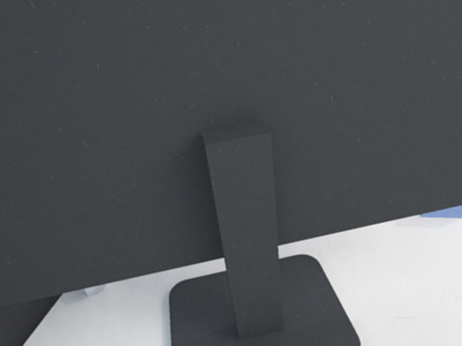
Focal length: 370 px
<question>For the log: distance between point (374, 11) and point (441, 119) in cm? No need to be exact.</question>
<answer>14</answer>
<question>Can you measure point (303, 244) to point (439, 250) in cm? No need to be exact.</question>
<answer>19</answer>
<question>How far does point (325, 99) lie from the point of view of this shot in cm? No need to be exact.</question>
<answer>32</answer>
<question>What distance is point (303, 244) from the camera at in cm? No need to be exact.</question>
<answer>58</answer>
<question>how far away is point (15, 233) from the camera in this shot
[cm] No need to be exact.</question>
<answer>34</answer>
